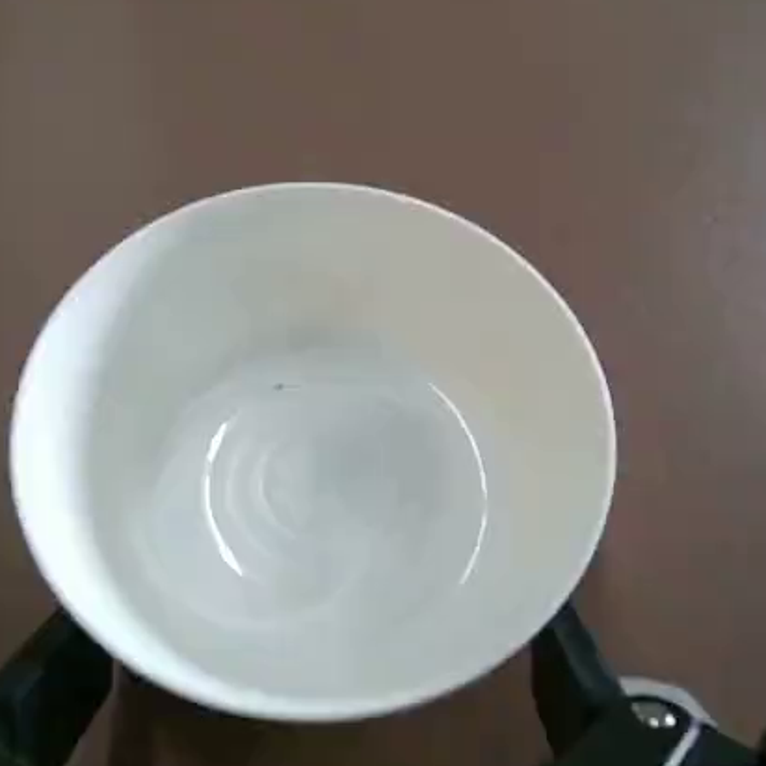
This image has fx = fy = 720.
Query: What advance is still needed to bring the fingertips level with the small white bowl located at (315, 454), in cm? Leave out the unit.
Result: 3.5
